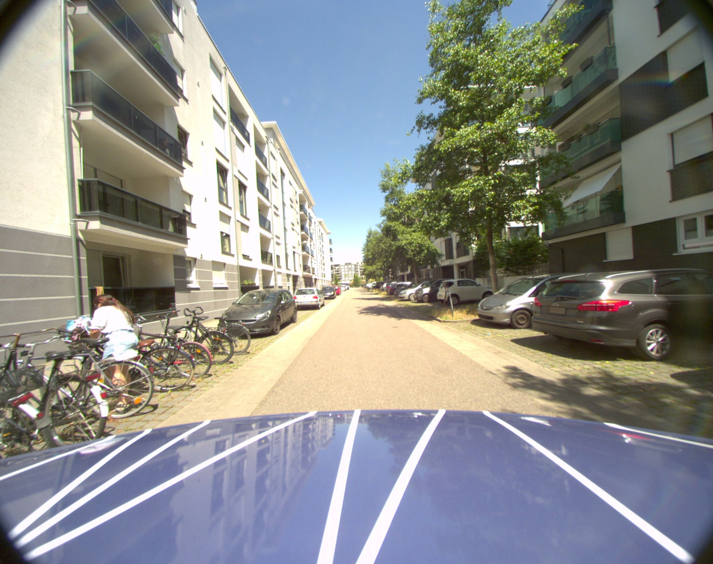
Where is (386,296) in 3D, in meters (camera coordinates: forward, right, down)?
(30.38, 3.41, 1.38)

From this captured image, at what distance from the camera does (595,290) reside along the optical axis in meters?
4.35

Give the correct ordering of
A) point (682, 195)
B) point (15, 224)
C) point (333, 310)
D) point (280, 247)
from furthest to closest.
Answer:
point (280, 247) > point (333, 310) > point (682, 195) > point (15, 224)

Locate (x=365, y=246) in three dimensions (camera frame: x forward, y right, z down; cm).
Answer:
(5695, 181, -870)

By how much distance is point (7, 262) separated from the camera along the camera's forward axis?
5.17 meters

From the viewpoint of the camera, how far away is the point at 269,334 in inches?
299

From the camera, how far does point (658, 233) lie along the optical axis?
8.91 m

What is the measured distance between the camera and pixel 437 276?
33.3m

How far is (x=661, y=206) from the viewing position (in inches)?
344

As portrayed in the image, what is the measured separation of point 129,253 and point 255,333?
6682 mm

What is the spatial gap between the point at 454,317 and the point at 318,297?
29.5ft

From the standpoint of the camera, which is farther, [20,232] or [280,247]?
[280,247]

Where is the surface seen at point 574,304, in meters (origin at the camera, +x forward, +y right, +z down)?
(4.63, 4.00, 0.36)

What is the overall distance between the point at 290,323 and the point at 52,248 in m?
6.73

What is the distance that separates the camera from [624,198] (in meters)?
9.88

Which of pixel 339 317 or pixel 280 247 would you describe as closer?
pixel 339 317

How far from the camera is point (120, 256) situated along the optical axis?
9202mm

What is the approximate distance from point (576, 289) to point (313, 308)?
12.9 meters

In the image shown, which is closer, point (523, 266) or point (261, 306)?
point (261, 306)

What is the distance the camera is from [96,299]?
6846 millimetres

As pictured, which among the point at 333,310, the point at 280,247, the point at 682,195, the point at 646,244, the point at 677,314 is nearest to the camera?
the point at 677,314

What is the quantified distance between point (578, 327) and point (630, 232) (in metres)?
9.25

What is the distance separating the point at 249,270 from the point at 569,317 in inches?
724
